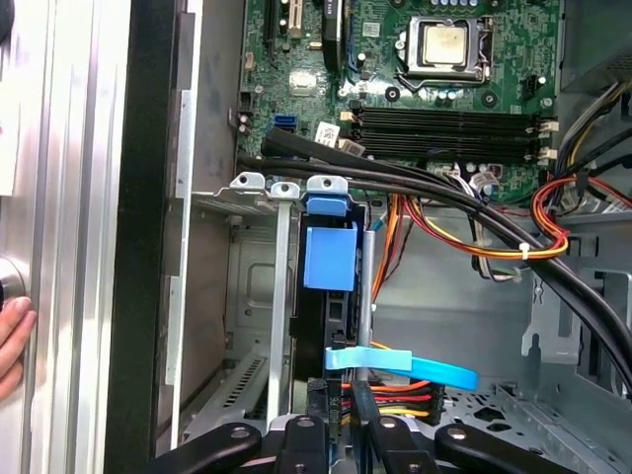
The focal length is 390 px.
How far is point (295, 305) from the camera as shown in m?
0.17

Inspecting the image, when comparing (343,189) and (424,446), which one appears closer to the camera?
(424,446)

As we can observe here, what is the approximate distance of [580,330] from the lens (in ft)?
0.83

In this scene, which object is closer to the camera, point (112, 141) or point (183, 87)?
point (183, 87)

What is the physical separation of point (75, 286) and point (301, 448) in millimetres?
312

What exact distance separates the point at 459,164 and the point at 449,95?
0.06 metres

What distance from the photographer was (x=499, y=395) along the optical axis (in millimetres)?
299

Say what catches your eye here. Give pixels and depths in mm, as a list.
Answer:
- disk [331, 297]: 169 mm
- metal drive cage [252, 327]: 319 mm

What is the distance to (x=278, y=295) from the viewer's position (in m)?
0.17

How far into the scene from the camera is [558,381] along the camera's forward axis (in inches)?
10.93

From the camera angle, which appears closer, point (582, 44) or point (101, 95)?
point (582, 44)

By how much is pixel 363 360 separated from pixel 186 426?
0.329 feet

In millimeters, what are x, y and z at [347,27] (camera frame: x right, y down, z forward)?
(21, -149, 269)

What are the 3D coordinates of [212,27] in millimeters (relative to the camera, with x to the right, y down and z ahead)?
(-62, -128, 230)

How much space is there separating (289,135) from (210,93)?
0.175 ft

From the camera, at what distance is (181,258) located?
0.524 ft

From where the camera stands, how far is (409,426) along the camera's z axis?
0.11 m

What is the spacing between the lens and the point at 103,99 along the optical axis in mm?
333
